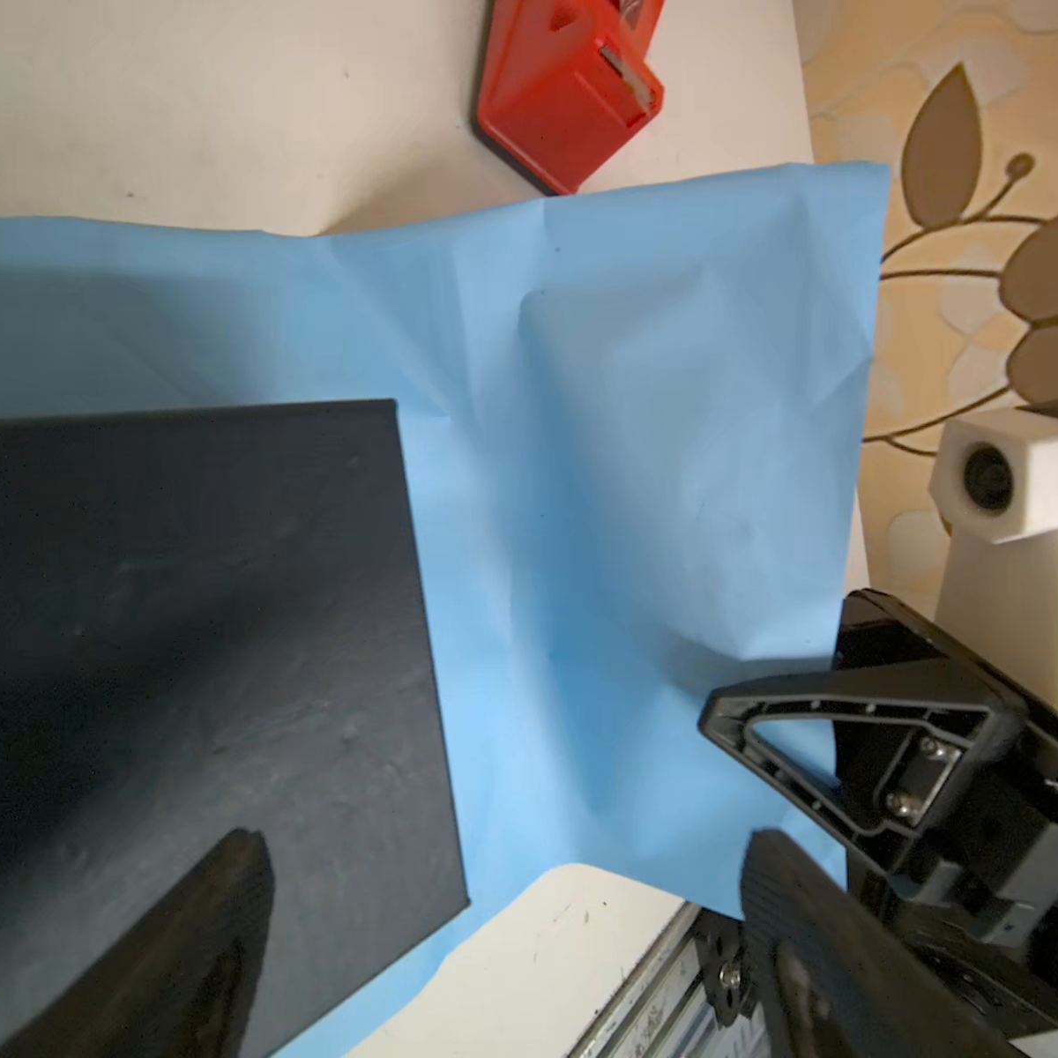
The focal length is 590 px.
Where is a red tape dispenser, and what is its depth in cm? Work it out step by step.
Position in the image: (568, 93)
Edges: (479, 96), (662, 96)
Size in the image = 662 - 479 = 183 px
Physical size: about 7.7 cm
Depth = focal length * physical size / size in the image = 590 * 7.7 / 183 = 24.8 cm
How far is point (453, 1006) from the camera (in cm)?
24.6
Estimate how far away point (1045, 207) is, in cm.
46.6
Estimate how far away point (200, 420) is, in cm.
12.0
